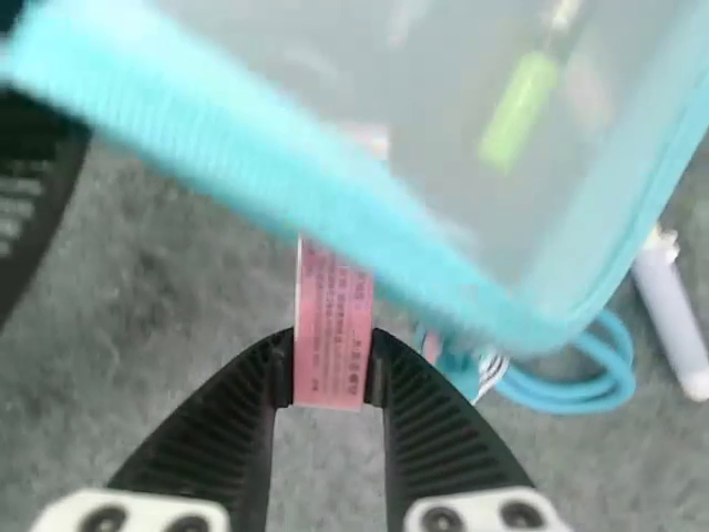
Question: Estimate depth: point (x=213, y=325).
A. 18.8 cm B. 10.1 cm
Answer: A

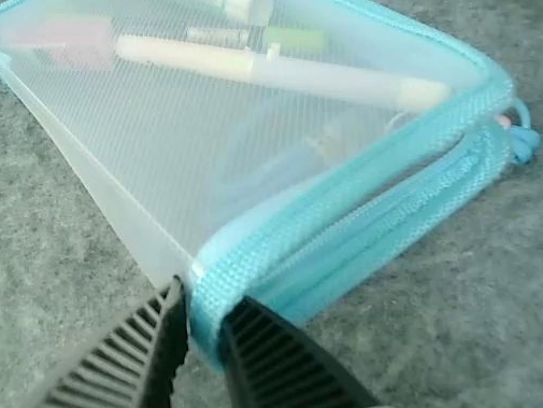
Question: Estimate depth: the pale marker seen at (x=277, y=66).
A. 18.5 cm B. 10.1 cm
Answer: A

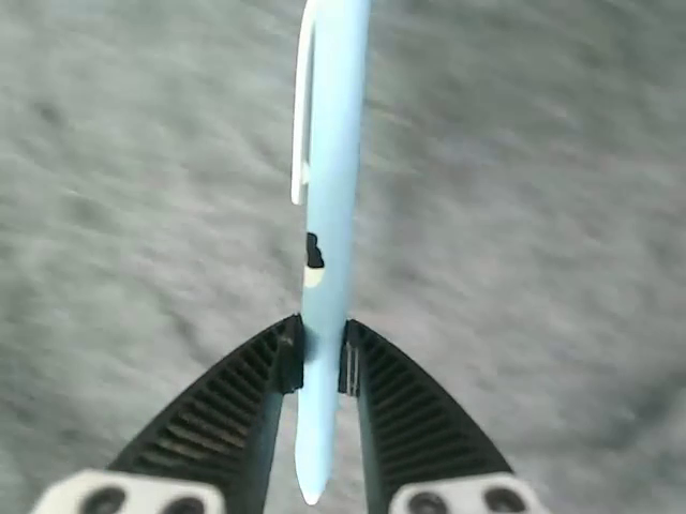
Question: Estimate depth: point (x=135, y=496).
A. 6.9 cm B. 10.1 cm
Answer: A

